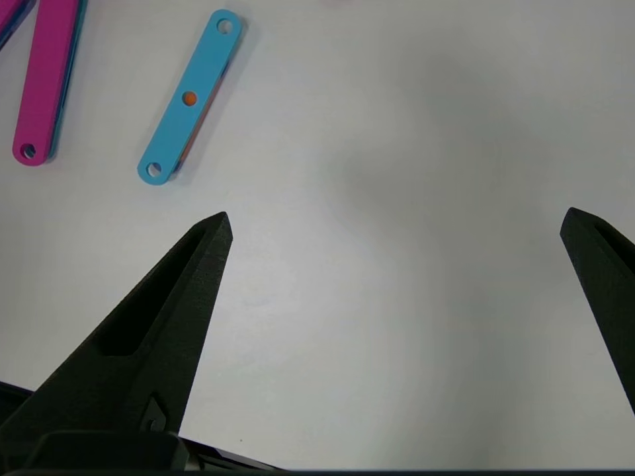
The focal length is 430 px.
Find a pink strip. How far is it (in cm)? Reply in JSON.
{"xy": [38, 121], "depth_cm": 26.7}
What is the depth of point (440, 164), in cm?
29.6
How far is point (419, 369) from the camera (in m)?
0.309
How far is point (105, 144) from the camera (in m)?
0.282
